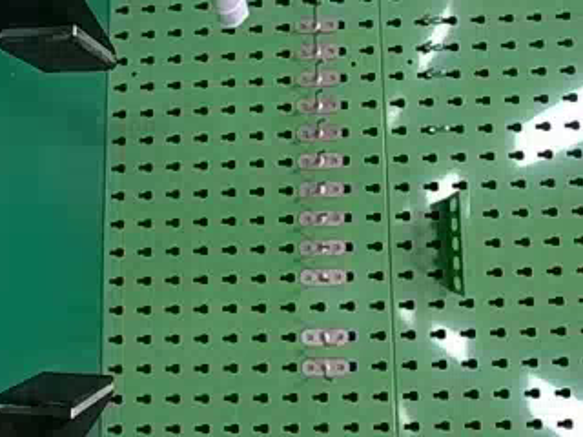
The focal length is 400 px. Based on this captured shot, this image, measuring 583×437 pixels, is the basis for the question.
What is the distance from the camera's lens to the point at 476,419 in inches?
24.63

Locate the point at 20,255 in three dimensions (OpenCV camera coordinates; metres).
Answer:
(-0.361, 0.050, 0.538)

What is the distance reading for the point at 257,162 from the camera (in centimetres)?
71.9

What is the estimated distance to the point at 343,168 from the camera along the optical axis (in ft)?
2.238

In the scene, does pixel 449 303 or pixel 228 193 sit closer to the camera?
pixel 449 303

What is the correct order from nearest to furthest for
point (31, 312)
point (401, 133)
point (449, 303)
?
1. point (31, 312)
2. point (449, 303)
3. point (401, 133)

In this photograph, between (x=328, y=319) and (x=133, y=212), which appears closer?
(x=328, y=319)

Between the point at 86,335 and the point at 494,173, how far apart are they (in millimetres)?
735

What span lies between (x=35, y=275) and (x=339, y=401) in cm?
49.9

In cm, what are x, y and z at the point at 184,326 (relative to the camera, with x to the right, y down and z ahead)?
(-18.2, 18.6, 68.1)

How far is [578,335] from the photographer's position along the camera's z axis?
0.623 meters

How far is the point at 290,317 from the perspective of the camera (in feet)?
2.188

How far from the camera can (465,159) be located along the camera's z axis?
26.29 inches

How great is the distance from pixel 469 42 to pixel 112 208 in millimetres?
700

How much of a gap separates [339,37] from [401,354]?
1.853 feet

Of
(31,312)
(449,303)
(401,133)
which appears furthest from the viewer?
(401,133)

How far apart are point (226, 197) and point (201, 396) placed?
13.81 inches

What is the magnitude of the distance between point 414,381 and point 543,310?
0.247 metres

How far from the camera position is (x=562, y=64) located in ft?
2.185

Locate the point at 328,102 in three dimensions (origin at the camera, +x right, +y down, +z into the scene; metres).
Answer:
(0.067, -0.205, 0.695)

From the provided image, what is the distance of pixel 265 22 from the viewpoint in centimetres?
71.9

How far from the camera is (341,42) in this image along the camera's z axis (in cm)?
70.3

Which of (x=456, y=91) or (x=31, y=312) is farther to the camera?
(x=456, y=91)
